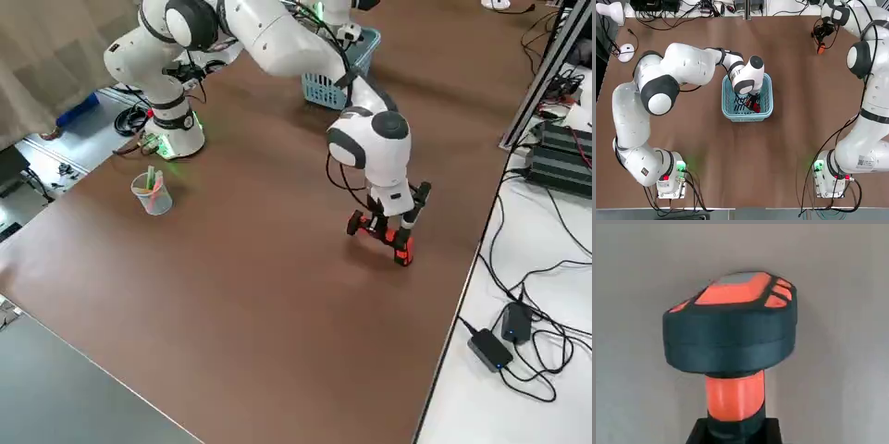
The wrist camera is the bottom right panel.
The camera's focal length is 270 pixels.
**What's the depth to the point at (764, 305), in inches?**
4.7 inches.

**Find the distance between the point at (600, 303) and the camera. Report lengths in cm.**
21.6 centimetres.

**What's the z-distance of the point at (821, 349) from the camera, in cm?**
19.7 centimetres.

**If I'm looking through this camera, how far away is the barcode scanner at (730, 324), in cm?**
11.0 centimetres.

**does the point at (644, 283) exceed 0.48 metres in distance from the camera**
No.

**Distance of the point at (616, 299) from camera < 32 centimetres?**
Yes.

